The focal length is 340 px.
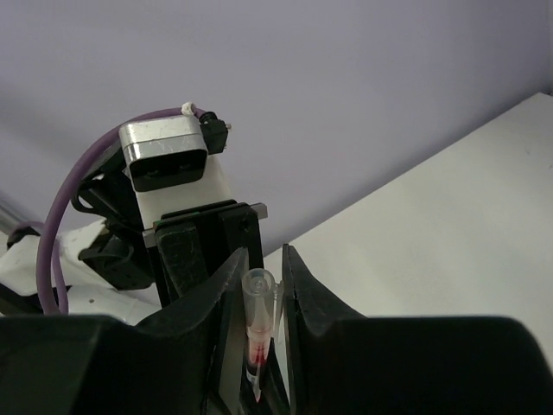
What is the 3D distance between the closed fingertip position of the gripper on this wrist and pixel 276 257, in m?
0.605

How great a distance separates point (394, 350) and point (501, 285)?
532mm

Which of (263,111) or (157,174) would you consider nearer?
(157,174)

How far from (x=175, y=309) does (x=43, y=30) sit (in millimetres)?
577

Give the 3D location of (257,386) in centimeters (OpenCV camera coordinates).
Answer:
(-1.1, 9.2, 17.8)

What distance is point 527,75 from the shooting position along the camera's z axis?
667 millimetres

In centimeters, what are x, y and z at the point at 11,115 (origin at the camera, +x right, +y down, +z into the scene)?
(-42.4, -15.0, 53.7)

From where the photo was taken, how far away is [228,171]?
68.5 cm

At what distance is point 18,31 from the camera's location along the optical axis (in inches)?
18.67

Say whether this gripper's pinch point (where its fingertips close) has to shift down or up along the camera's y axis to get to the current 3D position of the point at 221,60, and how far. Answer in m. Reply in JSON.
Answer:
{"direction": "up", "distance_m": 0.269}

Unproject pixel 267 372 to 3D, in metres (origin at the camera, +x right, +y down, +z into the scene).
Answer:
(-0.006, 0.089, 0.187)

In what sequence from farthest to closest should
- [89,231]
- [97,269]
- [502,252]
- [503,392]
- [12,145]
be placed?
[12,145] → [502,252] → [89,231] → [97,269] → [503,392]

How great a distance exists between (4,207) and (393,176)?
77.0 cm

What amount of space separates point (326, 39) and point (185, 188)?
480mm

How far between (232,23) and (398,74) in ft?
1.023

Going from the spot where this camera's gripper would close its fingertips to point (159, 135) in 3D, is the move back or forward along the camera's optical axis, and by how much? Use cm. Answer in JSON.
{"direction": "forward", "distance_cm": 2.8}

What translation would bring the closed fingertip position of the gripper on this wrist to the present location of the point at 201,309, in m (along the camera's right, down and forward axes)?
(-0.013, 0.005, -0.067)

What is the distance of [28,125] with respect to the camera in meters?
0.554

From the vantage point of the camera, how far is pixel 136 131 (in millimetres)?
175

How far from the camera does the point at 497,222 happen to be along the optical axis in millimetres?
534

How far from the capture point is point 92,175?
23.9 cm

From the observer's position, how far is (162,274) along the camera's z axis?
0.217 metres

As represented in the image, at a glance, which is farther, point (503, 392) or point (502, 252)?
point (502, 252)

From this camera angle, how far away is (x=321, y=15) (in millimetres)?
555

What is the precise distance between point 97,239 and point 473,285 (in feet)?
1.602

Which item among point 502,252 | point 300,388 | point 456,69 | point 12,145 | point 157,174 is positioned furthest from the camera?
point 456,69

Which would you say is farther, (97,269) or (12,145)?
(12,145)
